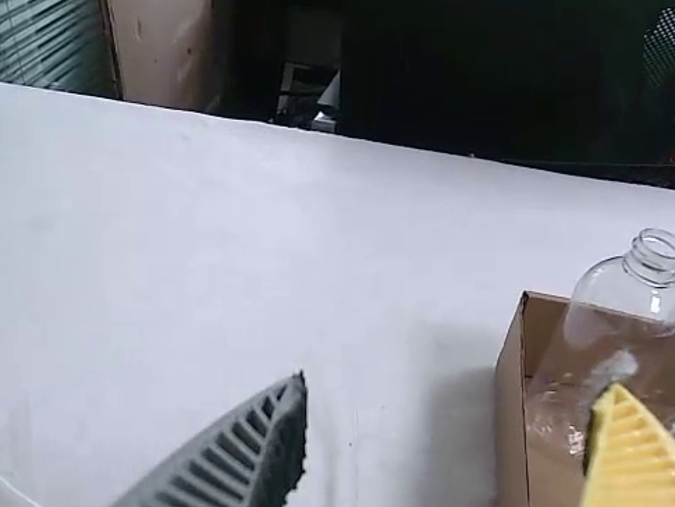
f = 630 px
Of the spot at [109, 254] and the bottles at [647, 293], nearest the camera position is the bottles at [647, 293].
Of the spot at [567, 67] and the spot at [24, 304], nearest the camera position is the spot at [24, 304].
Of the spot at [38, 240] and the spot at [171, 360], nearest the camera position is the spot at [171, 360].
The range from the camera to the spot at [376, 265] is 446 millimetres.
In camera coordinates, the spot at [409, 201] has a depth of 511 millimetres.
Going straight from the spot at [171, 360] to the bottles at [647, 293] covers 255 millimetres.
